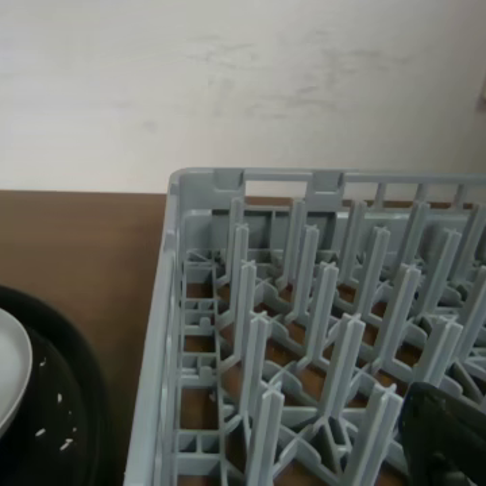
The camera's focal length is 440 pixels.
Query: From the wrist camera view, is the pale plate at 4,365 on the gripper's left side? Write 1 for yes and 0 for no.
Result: 1
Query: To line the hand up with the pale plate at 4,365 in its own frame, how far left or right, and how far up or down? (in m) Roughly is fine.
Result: left: 0.13 m, then down: 0.15 m
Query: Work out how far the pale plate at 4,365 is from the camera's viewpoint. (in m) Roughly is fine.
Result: 0.32 m
